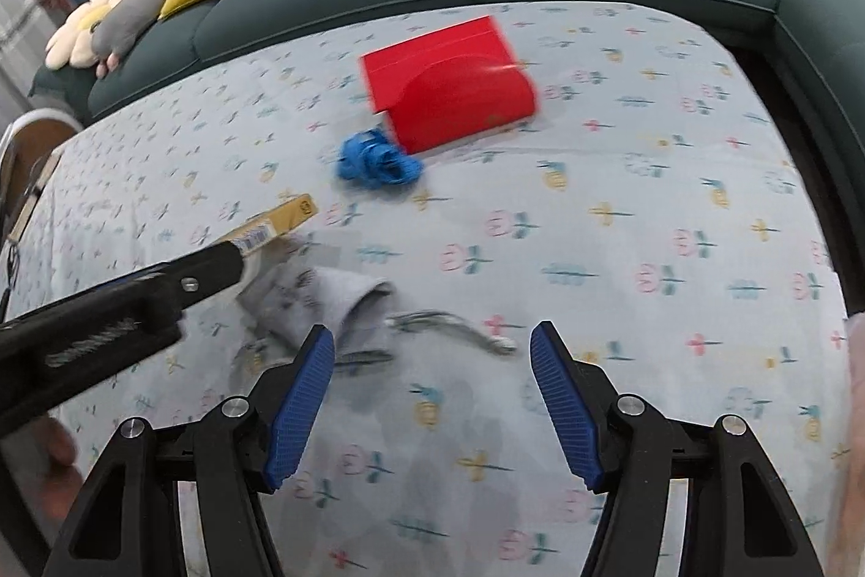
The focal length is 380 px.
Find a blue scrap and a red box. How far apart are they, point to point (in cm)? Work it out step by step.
Blue scrap: pixel (375, 160), depth ~ 20.6 cm
Red box: pixel (461, 89), depth ~ 20.3 cm
Gap in the image plane ~ 6.3 cm
Depth gap = 20.6 - 20.3 = 0.3 cm
Distance = sqrt(gap in the image plane**2 + depth gap**2) = sqrt(6.3**2 + 0.3**2) = 6.3 cm
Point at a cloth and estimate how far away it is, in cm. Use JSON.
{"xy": [332, 304], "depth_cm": 16.3}
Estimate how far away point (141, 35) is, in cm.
83.4
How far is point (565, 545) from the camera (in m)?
0.108
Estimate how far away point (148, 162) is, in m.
0.322
